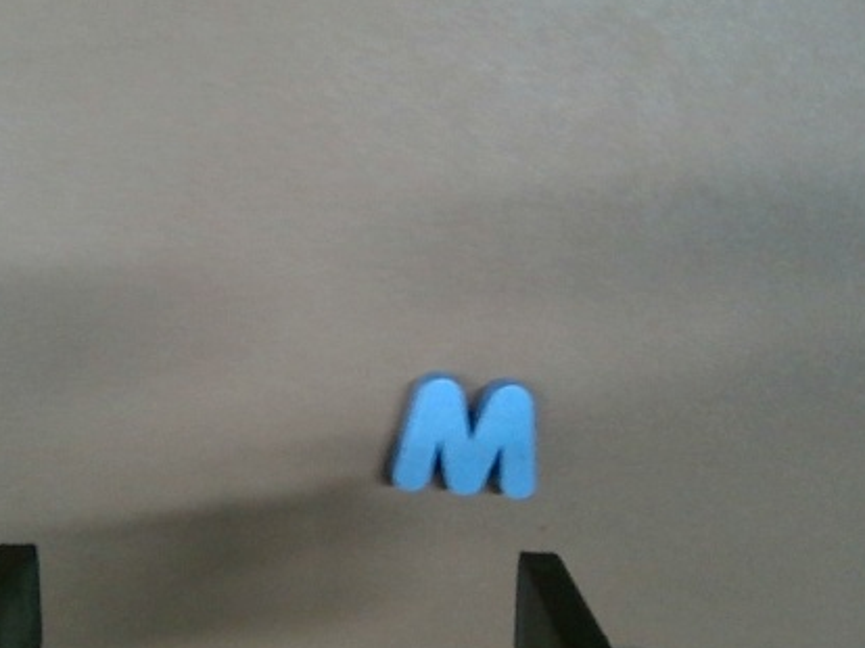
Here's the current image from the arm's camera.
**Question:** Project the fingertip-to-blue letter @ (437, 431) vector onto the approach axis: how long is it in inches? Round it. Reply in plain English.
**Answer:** Still 2 inches.

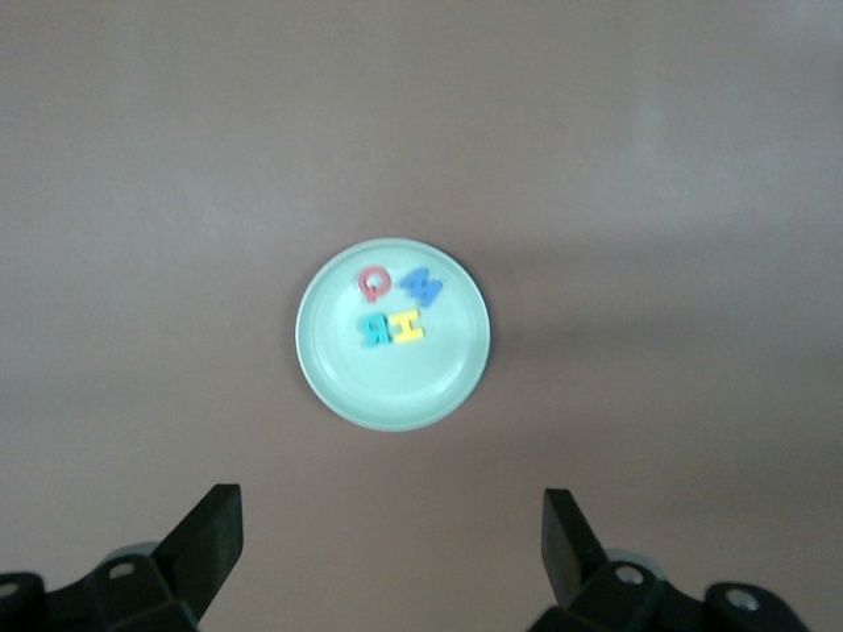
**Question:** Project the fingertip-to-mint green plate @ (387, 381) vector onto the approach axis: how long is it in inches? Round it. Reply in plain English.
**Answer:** Still 15 inches.

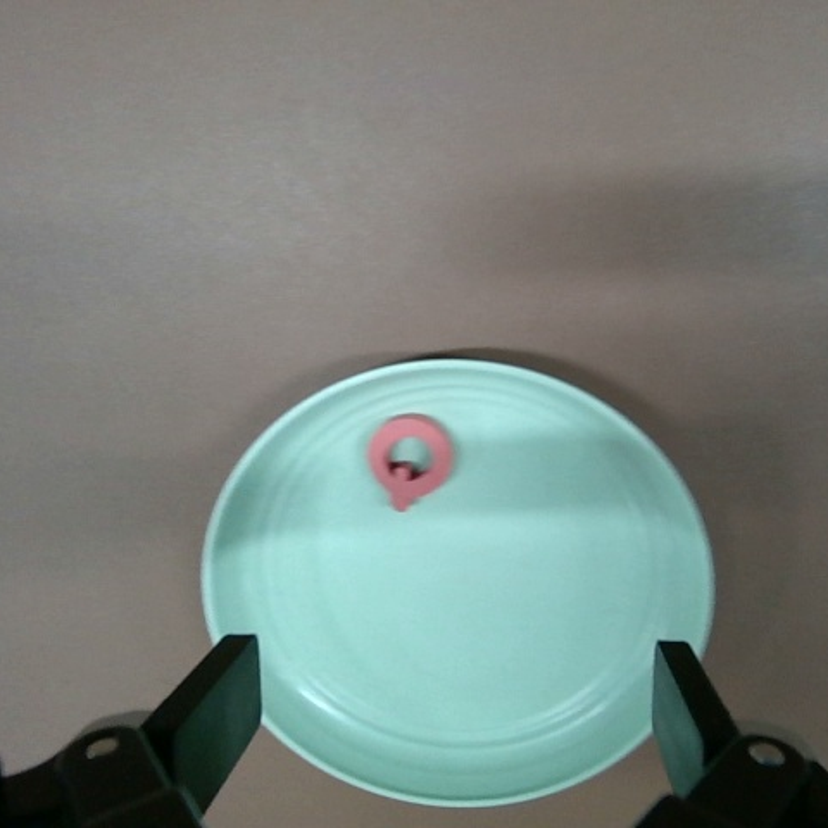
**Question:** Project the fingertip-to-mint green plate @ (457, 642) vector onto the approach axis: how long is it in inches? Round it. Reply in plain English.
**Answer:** Still 5 inches.

